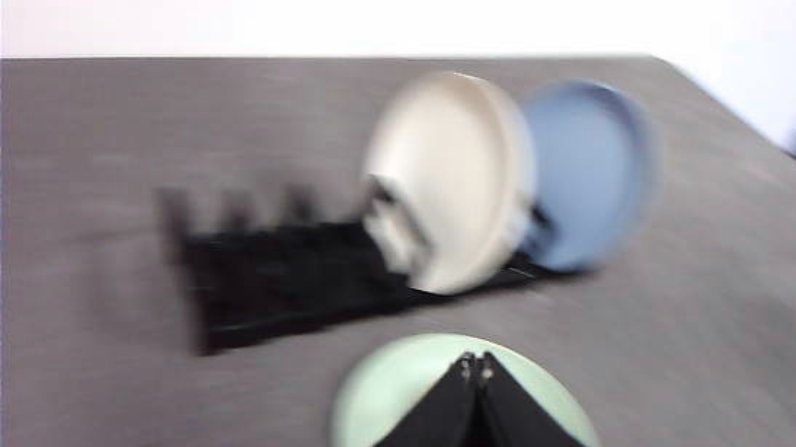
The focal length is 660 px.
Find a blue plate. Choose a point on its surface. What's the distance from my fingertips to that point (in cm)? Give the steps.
Where the fingertips would meet: pixel (476, 374), depth ≈ 13.3 cm
Blue plate: pixel (590, 168), depth ≈ 68.1 cm
Forward = object depth - fingertip depth = 68.1 - 13.3 = 54.8 cm
Right of the fingertips ≈ 11.7 cm
Down from the fingertips ≈ -10.2 cm
Straight-line distance = sqrt(forward^2 + right^2 + down^2) = sqrt(54.8^2 + 11.7^2 + (-10.2)^2) = 57.0 cm
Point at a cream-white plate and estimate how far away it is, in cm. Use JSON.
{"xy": [444, 175], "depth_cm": 63.6}
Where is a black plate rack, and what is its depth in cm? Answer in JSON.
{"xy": [277, 278], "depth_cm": 58.0}
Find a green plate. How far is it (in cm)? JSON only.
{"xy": [377, 393], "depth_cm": 52.8}
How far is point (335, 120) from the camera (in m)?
0.820
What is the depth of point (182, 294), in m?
0.566
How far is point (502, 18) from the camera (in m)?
1.050
